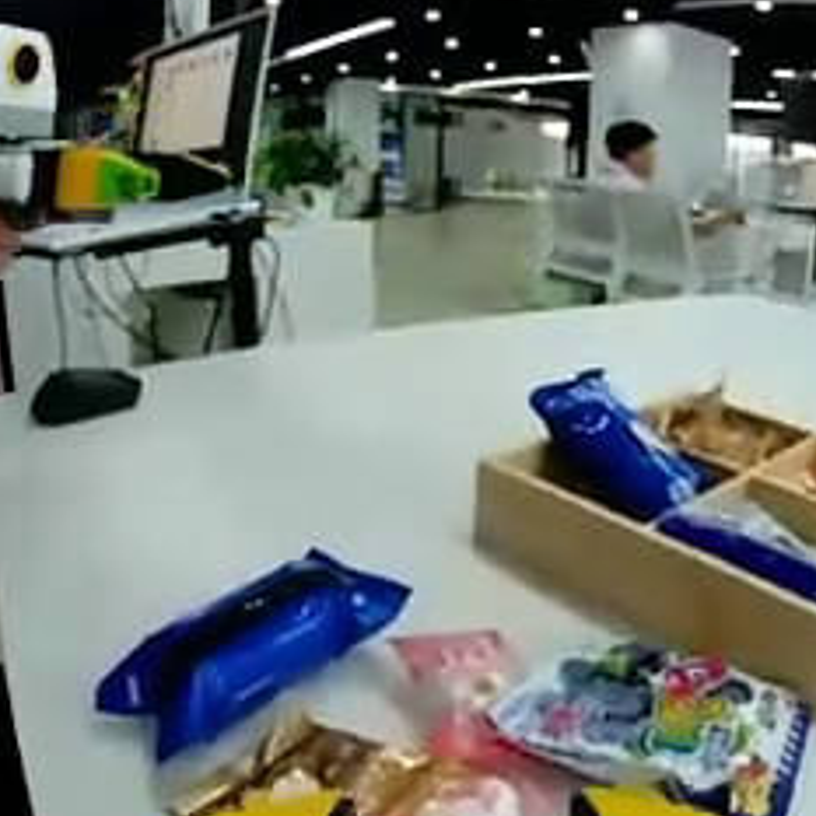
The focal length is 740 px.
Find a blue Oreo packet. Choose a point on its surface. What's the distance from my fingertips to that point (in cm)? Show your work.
Where the fingertips would meet: pixel (524, 760), depth ≈ 12.8 cm
Blue Oreo packet: pixel (271, 632), depth ≈ 24.7 cm
Forward = object depth − fingertip depth = 24.7 − 12.8 = 11.9 cm
Right of the fingertips ≈ -7.8 cm
Down from the fingertips ≈ 0.5 cm
Straight-line distance = √(forward² + right² + down²) = √(11.9² + (-7.8)² + 0.5²) = 14.2 cm
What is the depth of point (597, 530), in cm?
32.3
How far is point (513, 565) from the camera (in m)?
0.36
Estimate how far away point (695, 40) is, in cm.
460.0
